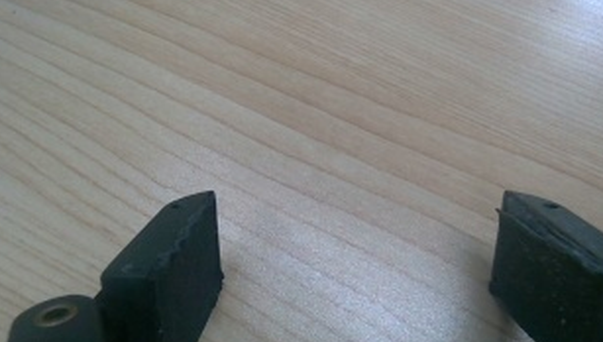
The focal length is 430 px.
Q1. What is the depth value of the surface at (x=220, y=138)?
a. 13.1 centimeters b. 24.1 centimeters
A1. a. 13.1 centimeters

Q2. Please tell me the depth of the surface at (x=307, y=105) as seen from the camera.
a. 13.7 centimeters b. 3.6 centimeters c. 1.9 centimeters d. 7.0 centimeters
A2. a. 13.7 centimeters

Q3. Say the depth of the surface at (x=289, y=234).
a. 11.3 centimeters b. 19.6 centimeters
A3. a. 11.3 centimeters

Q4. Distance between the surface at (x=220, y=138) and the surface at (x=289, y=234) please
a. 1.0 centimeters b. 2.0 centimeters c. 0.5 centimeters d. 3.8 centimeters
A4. d. 3.8 centimeters

